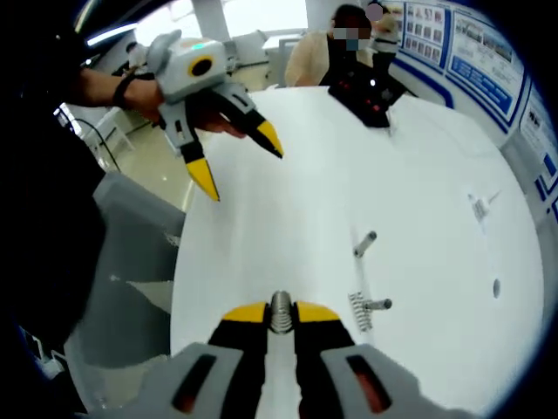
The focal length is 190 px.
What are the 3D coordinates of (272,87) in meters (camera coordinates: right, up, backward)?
(-0.059, 0.774, -0.904)

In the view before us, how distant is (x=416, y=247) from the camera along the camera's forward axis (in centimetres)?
21.5

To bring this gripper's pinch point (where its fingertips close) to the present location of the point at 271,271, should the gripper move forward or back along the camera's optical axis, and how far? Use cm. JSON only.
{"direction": "forward", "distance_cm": 10.2}

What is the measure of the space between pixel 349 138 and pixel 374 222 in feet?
0.64

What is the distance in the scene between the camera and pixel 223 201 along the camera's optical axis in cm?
29.1

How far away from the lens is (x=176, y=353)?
6.85 inches

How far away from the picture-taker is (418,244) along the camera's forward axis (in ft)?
0.71

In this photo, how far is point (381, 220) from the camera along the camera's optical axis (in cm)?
24.4

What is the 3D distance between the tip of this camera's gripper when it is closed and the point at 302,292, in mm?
92

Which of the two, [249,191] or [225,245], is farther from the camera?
[249,191]

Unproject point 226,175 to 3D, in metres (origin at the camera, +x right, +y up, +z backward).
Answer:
(-0.102, 0.074, -0.318)

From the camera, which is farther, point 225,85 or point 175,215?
point 175,215

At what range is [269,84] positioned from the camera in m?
2.25

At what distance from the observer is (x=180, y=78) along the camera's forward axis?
0.378 feet

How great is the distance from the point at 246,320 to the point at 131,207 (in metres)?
0.26

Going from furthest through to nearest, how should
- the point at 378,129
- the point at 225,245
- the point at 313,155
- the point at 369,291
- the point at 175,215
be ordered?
1. the point at 378,129
2. the point at 313,155
3. the point at 175,215
4. the point at 225,245
5. the point at 369,291

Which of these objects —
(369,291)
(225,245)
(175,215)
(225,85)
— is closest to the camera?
(225,85)

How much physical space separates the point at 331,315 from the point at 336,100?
0.53 m

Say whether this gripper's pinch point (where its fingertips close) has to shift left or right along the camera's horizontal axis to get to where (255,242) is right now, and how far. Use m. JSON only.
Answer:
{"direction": "left", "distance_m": 0.040}

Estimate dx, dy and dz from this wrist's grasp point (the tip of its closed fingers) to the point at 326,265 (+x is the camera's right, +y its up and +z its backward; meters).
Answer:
(0.053, -0.002, -0.098)

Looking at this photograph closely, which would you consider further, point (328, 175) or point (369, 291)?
point (328, 175)

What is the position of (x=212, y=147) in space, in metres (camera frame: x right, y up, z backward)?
(-0.157, 0.156, -0.370)

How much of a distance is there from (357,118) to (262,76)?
3.12 metres

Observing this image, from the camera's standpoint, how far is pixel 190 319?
201 mm

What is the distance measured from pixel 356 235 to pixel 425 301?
0.488ft

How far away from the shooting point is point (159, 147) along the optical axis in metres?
1.85

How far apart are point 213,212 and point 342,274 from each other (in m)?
0.21
